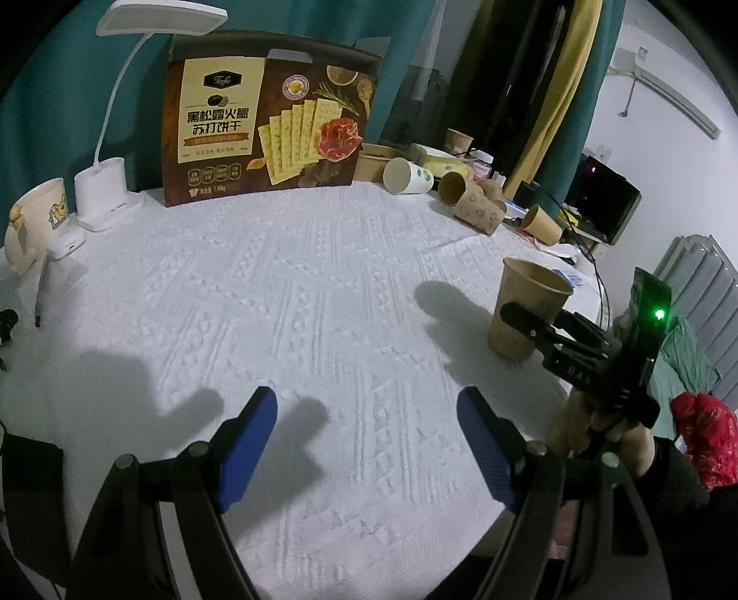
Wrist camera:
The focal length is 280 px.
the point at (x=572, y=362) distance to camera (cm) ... 16.4
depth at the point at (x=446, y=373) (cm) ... 23.1
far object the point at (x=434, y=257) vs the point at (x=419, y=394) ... point at (x=434, y=257)
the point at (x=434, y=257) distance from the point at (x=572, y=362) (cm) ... 23.7
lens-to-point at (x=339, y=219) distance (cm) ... 37.8
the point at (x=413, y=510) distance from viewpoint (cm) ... 14.5
